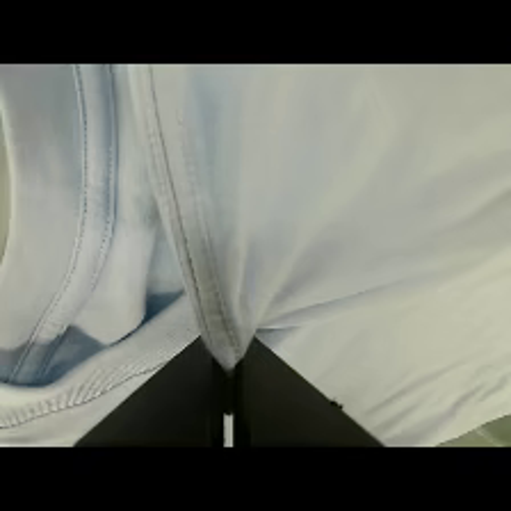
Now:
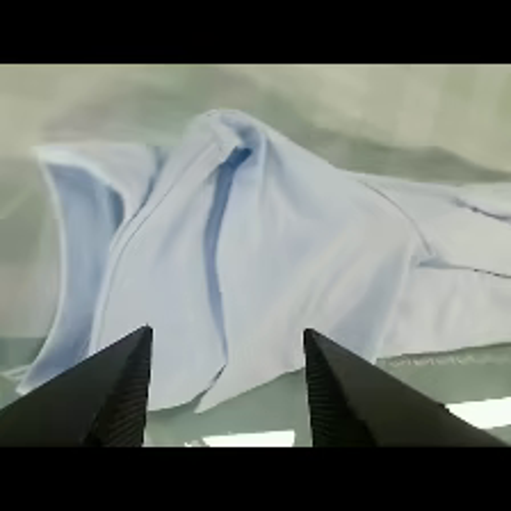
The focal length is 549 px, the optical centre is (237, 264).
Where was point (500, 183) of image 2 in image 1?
out of view
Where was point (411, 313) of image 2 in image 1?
out of view
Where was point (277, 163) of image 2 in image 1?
out of view
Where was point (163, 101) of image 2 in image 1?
out of view
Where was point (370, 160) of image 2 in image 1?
out of view
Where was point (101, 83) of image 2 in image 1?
out of view
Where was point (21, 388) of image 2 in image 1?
[16, 345]
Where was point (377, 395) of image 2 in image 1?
on the gripper
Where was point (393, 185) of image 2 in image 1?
out of view
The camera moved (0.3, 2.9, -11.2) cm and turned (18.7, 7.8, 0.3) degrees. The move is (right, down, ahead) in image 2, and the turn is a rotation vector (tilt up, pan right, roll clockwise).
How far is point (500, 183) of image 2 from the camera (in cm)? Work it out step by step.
Same point in image 1: out of view, so can't triangulate
Estimated depth ≈ 48.2 cm
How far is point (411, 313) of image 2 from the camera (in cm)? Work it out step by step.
Same point in image 1: out of view, so can't triangulate
Estimated depth ≈ 45.6 cm
